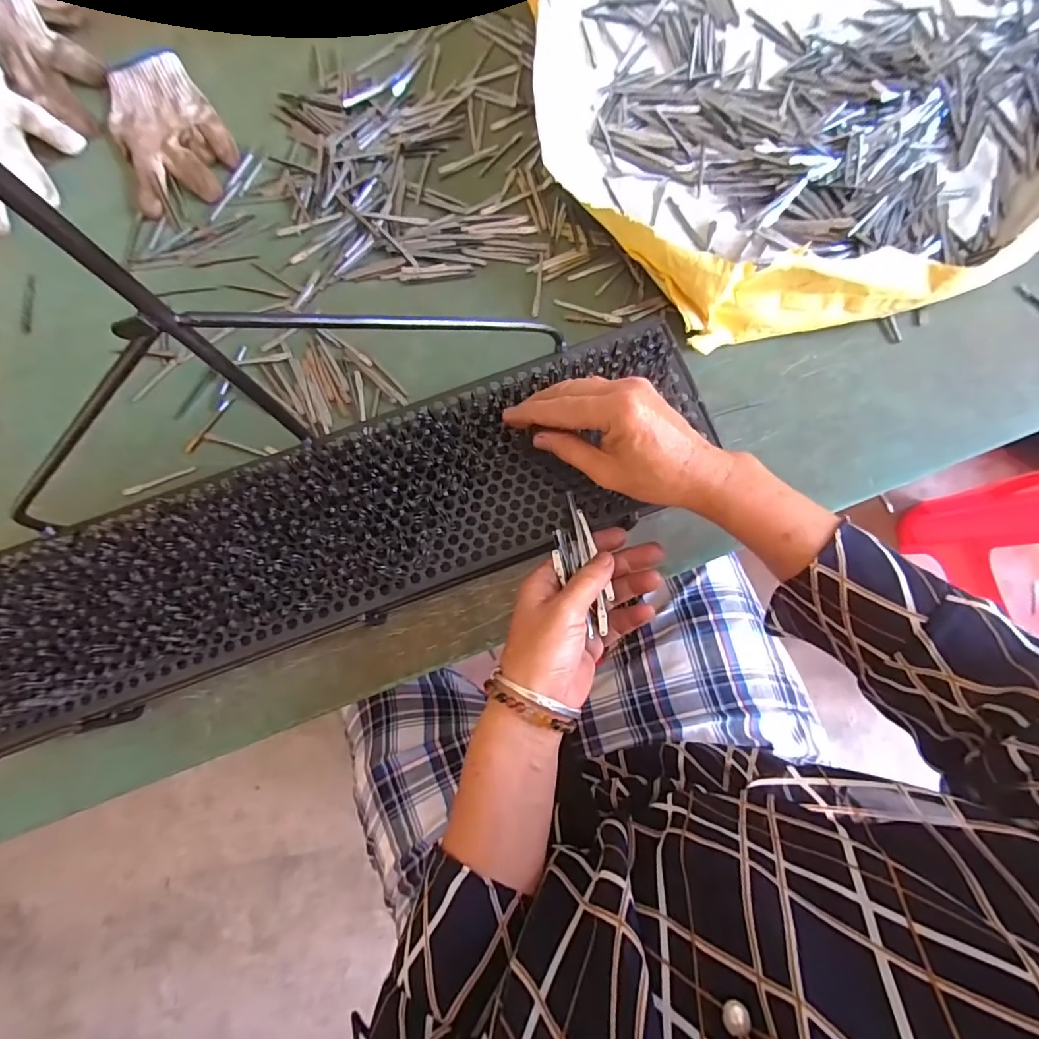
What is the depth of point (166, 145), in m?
0.516
